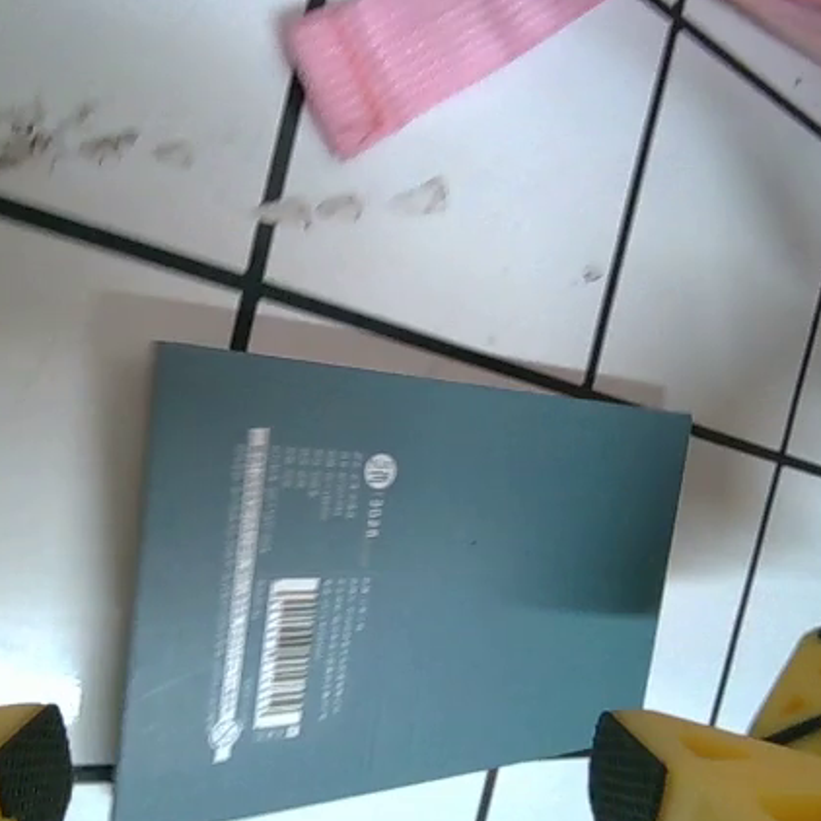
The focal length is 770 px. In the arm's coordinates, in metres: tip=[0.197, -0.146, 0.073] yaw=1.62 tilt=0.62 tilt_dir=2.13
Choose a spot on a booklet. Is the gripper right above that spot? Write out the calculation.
Booklet: at (399, 598)
Going straight down, the gripper lands at: (168, 610)
Offset right in the picture ≈ 0.051 m
Offset up in the picture ≈ -0.007 m
Picture right, in the arm's axes = (cos(yaw), sin(yaw)) = (cos(1.62), sin(1.62)) = (-0.049, 0.999)
Picture up, in the arm's axes = (-sin(yaw), cos(yaw)) = (-0.999, -0.049)
Move = offset right · picture right + offset up · picture up = 0.051 · (-0.049, 0.999) + (-0.007) · (-0.999, -0.049) = (0.004, 0.051) m
Target = tip + move = (0.197, -0.146) + (0.004, 0.051) = (0.201, -0.095) m
Distance to move = √(0.004² + 0.051²) = 0.051 m
Lined up (within 0.02 m)? 0.051 ≥ 0.02, so no
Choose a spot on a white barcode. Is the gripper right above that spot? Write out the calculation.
White barcode: at (292, 654)
Going straight down, the gripper lands at: (168, 610)
Offset right in the picture ≈ 0.024 m
Offset up in the picture ≈ -0.014 m
Picture right, in the arm's axes = (cos(yaw), sin(yaw)) = (cos(1.62), sin(1.62)) = (-0.049, 0.999)
Picture up, in the arm's axes = (-sin(yaw), cos(yaw)) = (-0.999, -0.049)
Move = offset right · picture right + offset up · picture up = 0.024 · (-0.049, 0.999) + (-0.014) · (-0.999, -0.049) = (0.013, 0.025) m
Target = tip + move = (0.197, -0.146) + (0.013, 0.025) = (0.210, -0.121) m
Distance to move = √(0.013² + 0.025²) = 0.028 m
Lined up (within 0.02 m)? 0.028 ≥ 0.02, so no
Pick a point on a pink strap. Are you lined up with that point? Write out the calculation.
Pink strap: at (419, 53)
Going straight down, the gripper lands at: (168, 610)
Offset right in the picture ≈ 0.060 m
Offset up in the picture ≈ 0.106 m
Picture right, in the arm's axes = (cos(yaw), sin(yaw)) = (cos(1.62), sin(1.62)) = (-0.049, 0.999)
Picture up, in the arm's axes = (-sin(yaw), cos(yaw)) = (-0.999, -0.049)
Move = offset right · picture right + offset up · picture up = 0.060 · (-0.049, 0.999) + 0.106 · (-0.999, -0.049) = (-0.109, 0.055) m
Target = tip + move = (0.197, -0.146) + (-0.109, 0.055) = (0.088, -0.091) m
Distance to move = √((-0.109)² + 0.055²) = 0.122 m
Lined up (within 0.02 m)? 0.122 ≥ 0.02, so no
